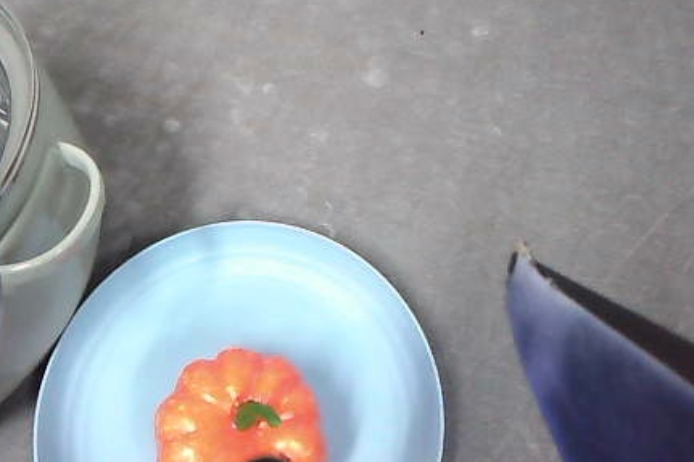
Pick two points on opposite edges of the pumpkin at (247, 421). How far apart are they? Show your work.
Actual size ≈ 7.2 cm
Edge pixels: (158, 455), (314, 396)
Apparent size = √((314 − 158)² + (455 − 396)²) = 167 px
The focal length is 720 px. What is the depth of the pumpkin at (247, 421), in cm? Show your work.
Depth = focal length × actual size ÷ apparent size = 720 × 7.2 ÷ 167 = 31.0 cm
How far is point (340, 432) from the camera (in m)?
0.36
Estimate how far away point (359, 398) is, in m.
0.37
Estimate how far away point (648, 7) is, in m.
0.53
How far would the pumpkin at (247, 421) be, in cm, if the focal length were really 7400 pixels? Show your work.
Depth = focal length × actual size ÷ apparent size = 7400 × 7.2 ÷ 167 = 319.0 cm
